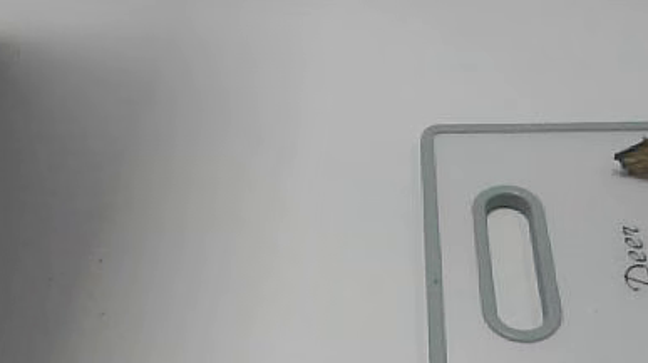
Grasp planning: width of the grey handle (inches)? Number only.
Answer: 1.5
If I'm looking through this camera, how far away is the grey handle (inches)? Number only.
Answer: 18.8
